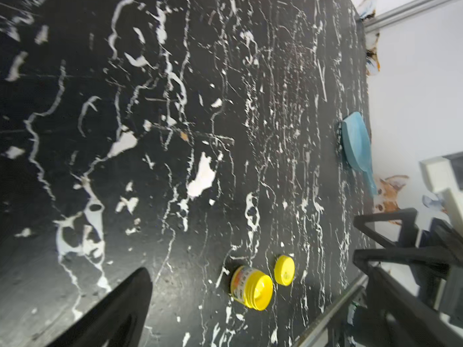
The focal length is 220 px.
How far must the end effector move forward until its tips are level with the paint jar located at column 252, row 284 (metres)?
~0.077 m
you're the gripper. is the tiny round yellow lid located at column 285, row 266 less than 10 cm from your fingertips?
No
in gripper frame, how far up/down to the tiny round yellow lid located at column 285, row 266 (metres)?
0.165 m down
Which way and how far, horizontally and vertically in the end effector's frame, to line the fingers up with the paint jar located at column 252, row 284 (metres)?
0.008 m left, then 0.116 m down
